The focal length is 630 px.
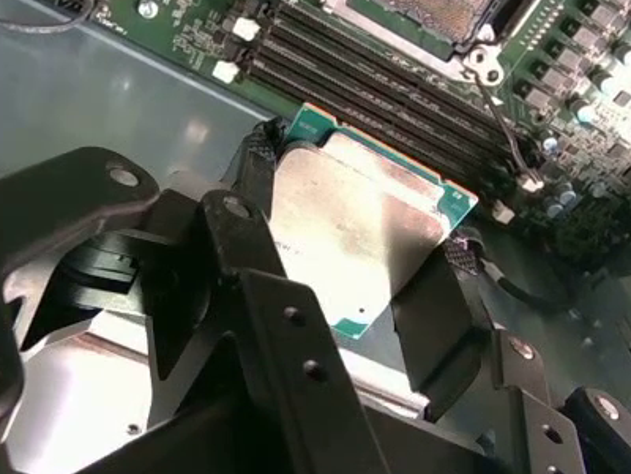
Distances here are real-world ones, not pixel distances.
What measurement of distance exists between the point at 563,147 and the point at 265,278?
0.804 feet

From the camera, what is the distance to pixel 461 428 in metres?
0.109

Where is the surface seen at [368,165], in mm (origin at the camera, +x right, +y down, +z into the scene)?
(12, -16, 143)

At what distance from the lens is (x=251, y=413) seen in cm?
7.7

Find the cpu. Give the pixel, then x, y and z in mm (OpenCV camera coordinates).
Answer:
[362, 247], at (11, 2, 146)

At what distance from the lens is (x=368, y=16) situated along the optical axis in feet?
0.874

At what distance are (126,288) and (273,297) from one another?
3.2 centimetres

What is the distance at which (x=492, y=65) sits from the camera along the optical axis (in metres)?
0.277

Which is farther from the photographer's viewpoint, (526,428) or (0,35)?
(0,35)

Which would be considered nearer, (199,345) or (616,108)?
(199,345)

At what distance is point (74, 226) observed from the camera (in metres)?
0.090

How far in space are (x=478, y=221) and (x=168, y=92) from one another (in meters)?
0.163

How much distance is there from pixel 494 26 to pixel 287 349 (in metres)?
0.230

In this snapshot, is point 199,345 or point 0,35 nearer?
point 199,345

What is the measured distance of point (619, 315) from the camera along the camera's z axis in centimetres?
27.4

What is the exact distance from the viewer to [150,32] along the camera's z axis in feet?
0.894

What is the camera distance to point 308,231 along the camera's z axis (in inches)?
5.62

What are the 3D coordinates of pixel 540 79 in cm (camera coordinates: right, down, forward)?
(9.9, -6.9, 27.6)
